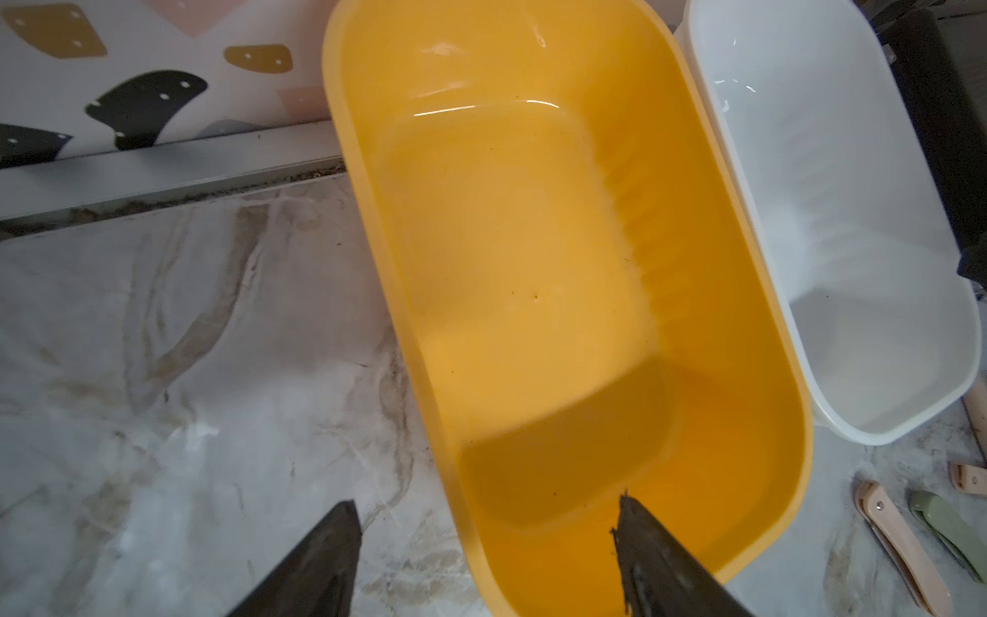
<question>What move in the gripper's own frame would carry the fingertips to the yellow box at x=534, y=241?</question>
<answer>Right: 0.026m / up: 0.038m / forward: 0.130m.</answer>
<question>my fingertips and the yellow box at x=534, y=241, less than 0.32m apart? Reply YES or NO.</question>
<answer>YES.</answer>
